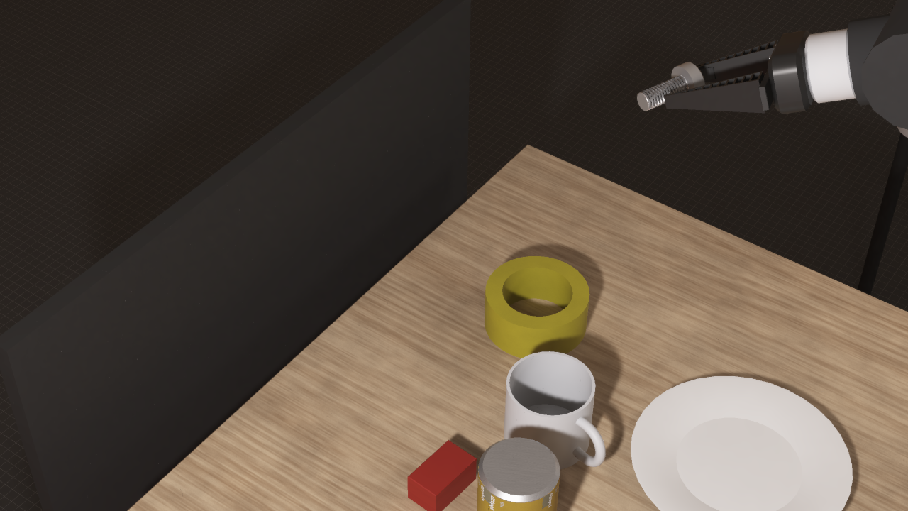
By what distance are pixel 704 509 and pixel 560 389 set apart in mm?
190

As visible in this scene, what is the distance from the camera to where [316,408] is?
1.488 metres

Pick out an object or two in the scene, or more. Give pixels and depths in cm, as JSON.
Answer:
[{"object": "block", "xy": [442, 477], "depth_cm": 138.1}, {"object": "mug", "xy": [553, 395], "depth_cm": 147.9}]

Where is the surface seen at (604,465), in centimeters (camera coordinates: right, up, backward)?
(15.0, -20.9, -143.6)

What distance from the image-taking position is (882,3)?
3.754m

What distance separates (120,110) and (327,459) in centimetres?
213.2

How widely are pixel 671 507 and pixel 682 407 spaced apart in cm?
13.2

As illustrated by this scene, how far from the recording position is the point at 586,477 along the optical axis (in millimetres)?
1424

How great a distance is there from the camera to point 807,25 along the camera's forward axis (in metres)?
3.678

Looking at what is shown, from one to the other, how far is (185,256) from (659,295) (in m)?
0.527

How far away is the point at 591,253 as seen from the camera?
1.664m

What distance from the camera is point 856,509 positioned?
4.587ft

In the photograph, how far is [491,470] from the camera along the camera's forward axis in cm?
129.1

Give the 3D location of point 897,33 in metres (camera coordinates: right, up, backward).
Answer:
(0.388, 0.194, -1.255)

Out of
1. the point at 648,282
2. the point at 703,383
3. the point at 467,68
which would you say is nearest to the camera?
the point at 703,383

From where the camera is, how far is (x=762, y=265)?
1.653 meters

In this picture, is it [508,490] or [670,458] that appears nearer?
[508,490]

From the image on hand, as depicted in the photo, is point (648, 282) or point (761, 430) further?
point (648, 282)
